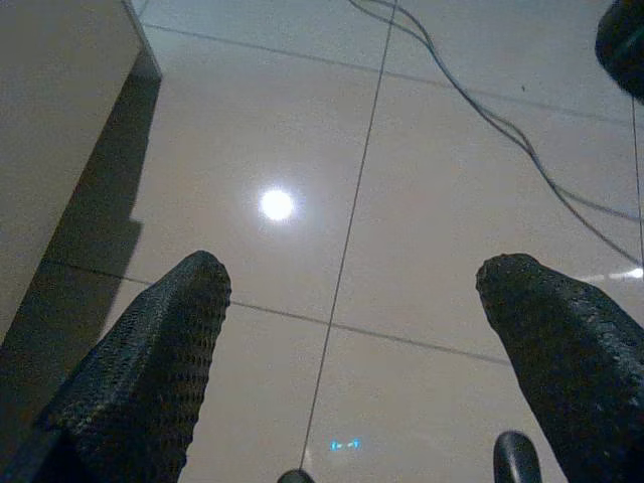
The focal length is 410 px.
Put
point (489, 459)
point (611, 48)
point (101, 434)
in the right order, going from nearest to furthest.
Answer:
point (101, 434), point (489, 459), point (611, 48)

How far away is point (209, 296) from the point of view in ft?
0.292

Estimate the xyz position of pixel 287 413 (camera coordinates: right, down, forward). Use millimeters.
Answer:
(-62, 280, 665)

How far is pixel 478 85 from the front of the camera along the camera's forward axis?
0.902 m

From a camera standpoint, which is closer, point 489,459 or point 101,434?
point 101,434

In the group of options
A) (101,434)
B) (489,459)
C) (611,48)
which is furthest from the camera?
(611,48)

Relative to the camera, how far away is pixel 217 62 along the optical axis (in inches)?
34.91

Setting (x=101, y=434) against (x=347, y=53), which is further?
(x=347, y=53)

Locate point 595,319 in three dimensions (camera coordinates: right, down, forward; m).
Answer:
(0.044, 0.013, 0.067)

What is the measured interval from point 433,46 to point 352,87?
0.697 ft

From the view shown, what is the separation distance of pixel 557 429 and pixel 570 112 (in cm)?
98.4

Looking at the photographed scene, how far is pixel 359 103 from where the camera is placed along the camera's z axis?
0.870 metres

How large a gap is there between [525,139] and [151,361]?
0.920 meters

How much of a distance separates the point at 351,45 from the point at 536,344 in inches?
37.66

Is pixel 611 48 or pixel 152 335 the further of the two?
pixel 611 48

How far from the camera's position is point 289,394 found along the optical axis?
0.674 metres

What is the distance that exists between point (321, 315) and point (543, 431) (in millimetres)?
661

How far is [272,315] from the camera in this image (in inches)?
28.26

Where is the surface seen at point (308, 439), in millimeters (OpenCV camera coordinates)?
(-27, 316, 651)

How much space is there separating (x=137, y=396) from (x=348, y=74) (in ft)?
3.015

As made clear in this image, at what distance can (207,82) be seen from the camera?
873 millimetres

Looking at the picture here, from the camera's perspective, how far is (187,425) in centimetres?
7.3

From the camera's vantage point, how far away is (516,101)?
34.94 inches
